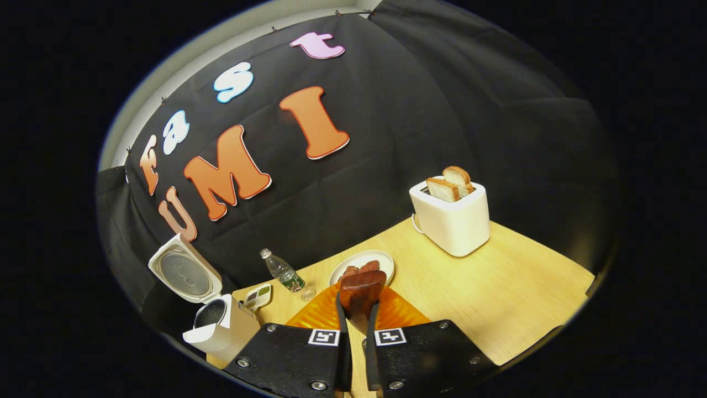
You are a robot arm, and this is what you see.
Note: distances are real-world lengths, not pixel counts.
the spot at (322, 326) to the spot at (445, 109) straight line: 0.81 meters.
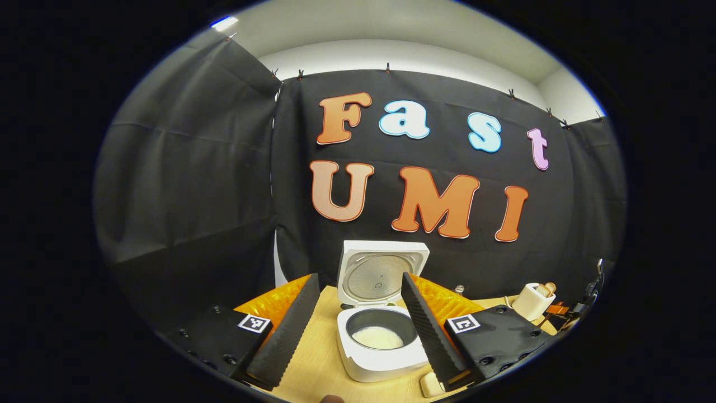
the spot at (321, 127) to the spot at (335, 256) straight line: 0.74 meters.
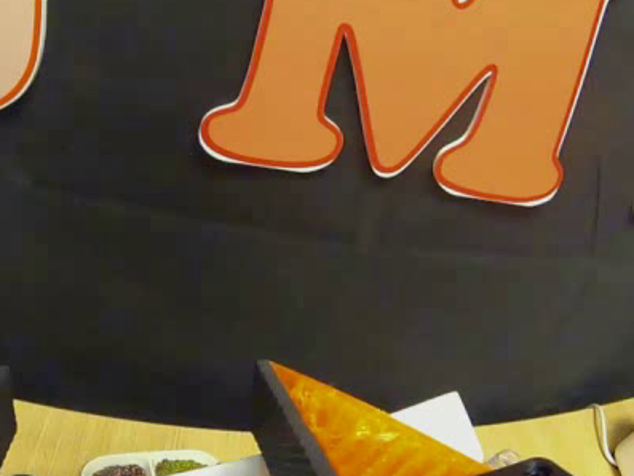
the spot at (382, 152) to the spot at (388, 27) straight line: 0.12 meters.
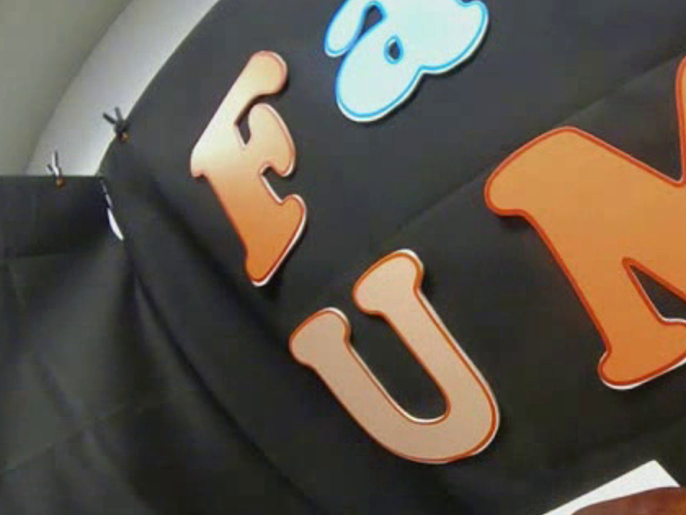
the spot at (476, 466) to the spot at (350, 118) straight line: 0.54 meters.
